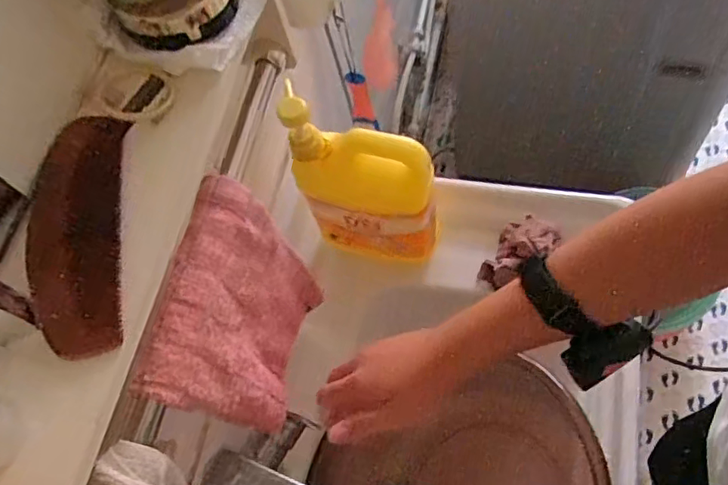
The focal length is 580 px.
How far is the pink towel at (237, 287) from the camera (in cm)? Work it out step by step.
Endpoints: (237, 180), (168, 408)
Physical span ≈ 19.8 cm
Span in pixels = √((237 − 168)² + (408 − 180)²) = 238 px
Depth = focal length × physical span ÷ span in pixels = 580 × 19.8 ÷ 238 = 48.3 cm
